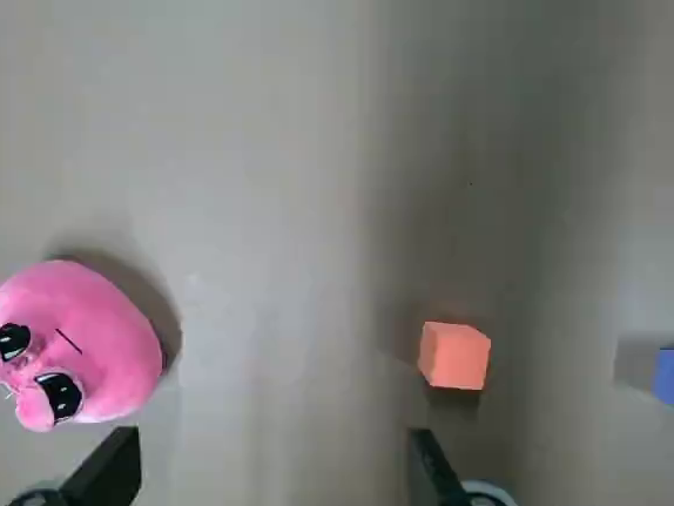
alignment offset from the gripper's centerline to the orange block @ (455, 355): right: 174 mm / down: 68 mm
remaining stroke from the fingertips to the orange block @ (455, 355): 347 mm
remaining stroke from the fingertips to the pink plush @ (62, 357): 268 mm
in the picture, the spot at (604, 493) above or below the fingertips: below
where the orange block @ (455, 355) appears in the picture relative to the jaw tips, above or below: above
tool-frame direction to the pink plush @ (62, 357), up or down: down
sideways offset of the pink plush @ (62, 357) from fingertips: left: 223 mm
